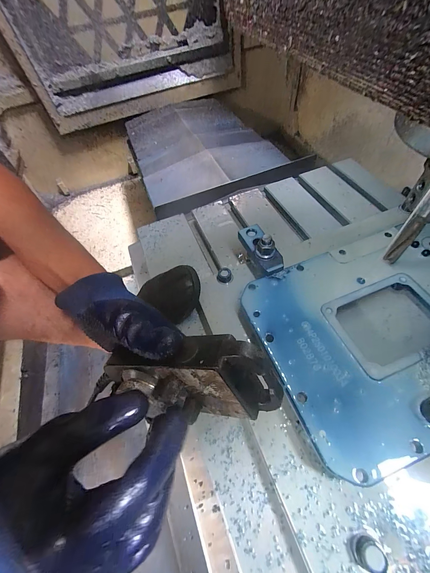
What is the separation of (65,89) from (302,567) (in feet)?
5.34

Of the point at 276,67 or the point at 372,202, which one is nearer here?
the point at 372,202

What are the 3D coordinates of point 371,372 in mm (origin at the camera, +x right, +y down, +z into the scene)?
(189, 104, 296)

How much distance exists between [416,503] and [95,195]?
1665 mm

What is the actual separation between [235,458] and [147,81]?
152.3 cm

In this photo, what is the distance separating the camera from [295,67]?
1.18m

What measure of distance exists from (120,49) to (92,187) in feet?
2.15

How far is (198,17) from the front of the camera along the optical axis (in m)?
1.08

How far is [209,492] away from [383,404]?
0.29m

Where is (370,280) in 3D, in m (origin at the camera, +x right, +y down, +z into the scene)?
(0.232, -0.009, 0.365)

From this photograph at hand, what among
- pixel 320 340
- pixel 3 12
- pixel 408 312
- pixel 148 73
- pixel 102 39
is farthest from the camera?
pixel 148 73

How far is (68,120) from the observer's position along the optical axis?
1.18m

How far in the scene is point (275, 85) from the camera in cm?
129.7

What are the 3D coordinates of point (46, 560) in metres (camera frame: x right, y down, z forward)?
(-0.083, 0.135, 0.120)

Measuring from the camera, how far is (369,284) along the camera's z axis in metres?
0.36

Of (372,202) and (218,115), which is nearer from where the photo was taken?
(372,202)

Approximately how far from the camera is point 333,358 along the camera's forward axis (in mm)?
312

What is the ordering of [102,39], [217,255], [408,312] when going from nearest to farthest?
[408,312] < [217,255] < [102,39]

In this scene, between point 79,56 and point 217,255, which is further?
point 79,56

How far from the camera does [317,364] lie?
0.31 metres

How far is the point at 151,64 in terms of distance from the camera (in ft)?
3.74

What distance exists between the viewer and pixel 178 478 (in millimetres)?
570

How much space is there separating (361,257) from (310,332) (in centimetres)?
16.0
